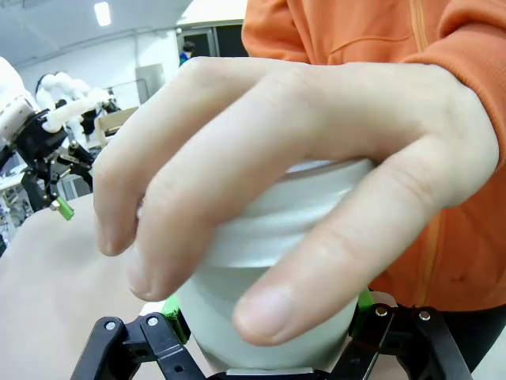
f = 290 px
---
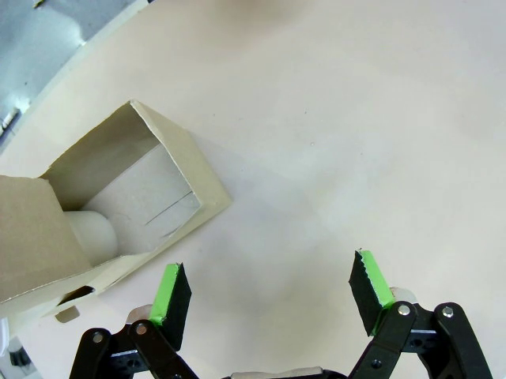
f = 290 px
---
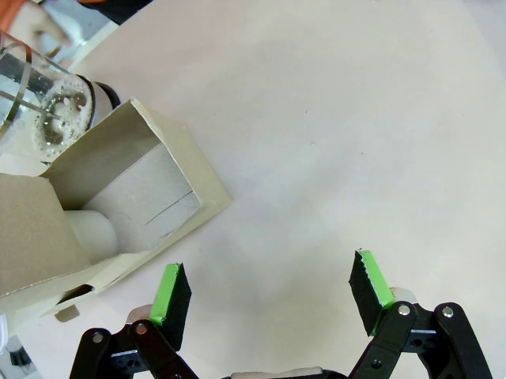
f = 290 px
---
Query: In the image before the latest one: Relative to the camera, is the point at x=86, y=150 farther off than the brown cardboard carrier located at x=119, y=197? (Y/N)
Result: N.
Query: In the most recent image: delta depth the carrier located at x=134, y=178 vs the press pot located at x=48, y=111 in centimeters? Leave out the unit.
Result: 8.9
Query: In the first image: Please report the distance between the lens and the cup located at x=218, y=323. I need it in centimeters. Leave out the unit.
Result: 8.4
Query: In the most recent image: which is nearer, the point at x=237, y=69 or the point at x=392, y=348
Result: point at x=392, y=348
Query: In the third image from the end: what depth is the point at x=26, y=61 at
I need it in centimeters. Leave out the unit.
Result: 382.5
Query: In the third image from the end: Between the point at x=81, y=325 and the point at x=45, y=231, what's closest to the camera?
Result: point at x=81, y=325
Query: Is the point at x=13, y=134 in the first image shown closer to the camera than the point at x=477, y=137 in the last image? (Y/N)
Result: N.
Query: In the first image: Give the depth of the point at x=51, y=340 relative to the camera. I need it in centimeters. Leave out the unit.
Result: 27.0
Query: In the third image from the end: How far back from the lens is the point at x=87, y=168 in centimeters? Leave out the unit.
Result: 46.4
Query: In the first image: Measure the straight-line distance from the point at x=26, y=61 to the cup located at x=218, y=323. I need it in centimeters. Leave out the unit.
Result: 629.9
